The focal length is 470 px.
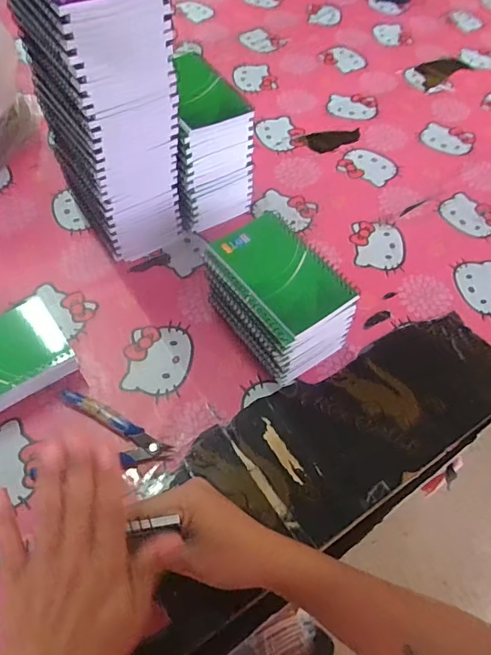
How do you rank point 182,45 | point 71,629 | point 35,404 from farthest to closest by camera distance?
point 182,45, point 35,404, point 71,629

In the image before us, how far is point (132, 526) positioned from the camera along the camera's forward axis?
332 mm

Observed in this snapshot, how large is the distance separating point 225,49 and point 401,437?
74.8cm

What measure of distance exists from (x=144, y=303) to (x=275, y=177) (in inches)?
11.07

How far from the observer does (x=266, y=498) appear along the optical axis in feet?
1.424

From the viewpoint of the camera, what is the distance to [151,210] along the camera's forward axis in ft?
1.787

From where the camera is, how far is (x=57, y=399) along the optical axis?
1.531 feet

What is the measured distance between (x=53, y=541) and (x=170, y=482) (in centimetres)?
14.4

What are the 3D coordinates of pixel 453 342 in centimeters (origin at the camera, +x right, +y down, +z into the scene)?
(23.8, 1.7, 54.3)

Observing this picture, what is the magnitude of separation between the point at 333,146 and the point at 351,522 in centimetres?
53.9

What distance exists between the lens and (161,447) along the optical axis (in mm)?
450

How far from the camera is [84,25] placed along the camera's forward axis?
13.62 inches

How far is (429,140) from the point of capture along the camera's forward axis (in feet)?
2.461

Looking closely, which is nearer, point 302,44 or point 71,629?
point 71,629

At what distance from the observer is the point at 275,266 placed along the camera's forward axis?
0.453 metres

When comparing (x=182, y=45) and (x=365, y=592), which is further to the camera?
(x=182, y=45)

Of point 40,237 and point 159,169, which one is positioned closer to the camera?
point 159,169

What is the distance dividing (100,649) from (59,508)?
91 millimetres

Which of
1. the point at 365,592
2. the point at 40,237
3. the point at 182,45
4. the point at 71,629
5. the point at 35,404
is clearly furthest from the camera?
the point at 182,45

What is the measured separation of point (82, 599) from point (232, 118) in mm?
455

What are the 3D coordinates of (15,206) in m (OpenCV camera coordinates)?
(-0.298, -0.157, 0.613)

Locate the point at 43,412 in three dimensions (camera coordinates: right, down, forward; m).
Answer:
(-0.196, 0.082, 0.461)

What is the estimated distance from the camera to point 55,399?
1.533 ft
